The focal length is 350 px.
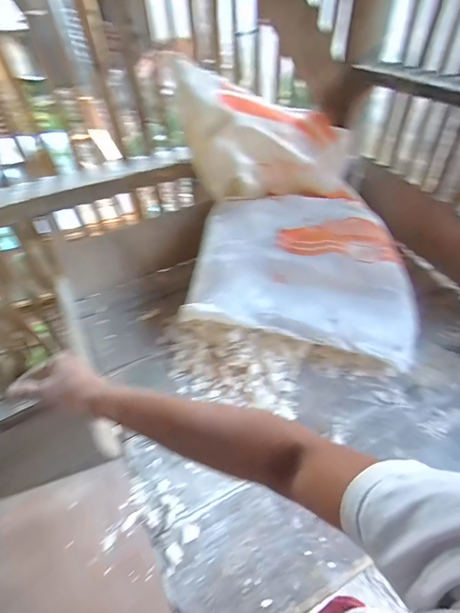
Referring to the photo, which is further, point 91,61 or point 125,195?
point 125,195

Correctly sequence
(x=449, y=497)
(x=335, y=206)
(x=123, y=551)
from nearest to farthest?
1. (x=449, y=497)
2. (x=123, y=551)
3. (x=335, y=206)

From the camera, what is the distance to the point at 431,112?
0.832 metres

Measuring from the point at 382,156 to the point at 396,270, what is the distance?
0.493 metres

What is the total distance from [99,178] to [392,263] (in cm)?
69.8

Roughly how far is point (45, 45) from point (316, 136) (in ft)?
2.087

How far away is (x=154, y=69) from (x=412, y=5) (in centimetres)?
63.0

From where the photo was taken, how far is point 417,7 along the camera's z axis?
82.6cm

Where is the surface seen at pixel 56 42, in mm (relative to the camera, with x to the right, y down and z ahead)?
(-354, -541, 723)

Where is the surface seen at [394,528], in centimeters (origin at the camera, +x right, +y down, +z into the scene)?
(11.3, 15.2, 24.2)

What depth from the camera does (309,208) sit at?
86.6cm

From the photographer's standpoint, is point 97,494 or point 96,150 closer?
point 97,494

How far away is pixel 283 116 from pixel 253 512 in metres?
0.842

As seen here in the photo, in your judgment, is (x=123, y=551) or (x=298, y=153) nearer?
(x=123, y=551)

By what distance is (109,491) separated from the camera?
1.886ft

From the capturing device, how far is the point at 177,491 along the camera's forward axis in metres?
0.566

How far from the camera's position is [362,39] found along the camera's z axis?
999 millimetres

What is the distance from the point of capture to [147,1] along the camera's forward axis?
2.332ft

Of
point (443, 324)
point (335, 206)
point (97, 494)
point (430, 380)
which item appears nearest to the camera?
point (97, 494)

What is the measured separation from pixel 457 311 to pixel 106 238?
35.18 inches

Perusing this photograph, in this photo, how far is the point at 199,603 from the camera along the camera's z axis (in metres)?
0.458

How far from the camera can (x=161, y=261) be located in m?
1.009

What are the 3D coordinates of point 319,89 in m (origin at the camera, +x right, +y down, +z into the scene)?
(0.245, -0.590, 0.962)
